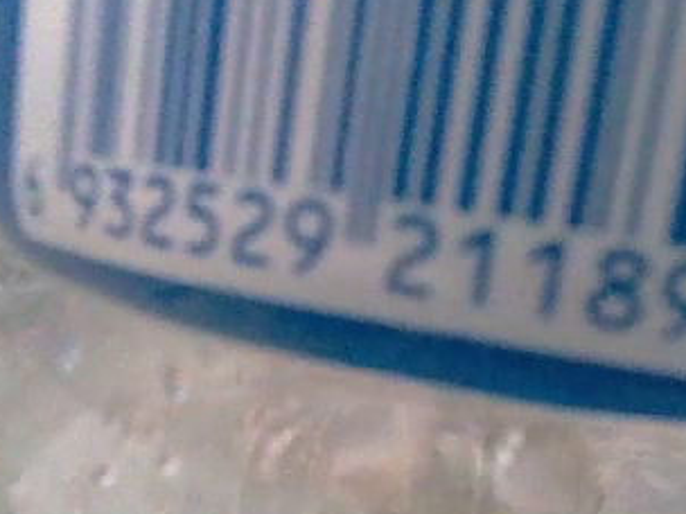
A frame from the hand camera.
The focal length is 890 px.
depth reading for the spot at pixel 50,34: 19 cm
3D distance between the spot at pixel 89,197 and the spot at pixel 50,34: 3 cm
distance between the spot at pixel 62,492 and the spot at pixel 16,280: 4 cm
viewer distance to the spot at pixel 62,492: 18 cm
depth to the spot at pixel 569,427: 18 cm
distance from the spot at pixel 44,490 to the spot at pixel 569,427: 11 cm
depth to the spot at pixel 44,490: 18 cm
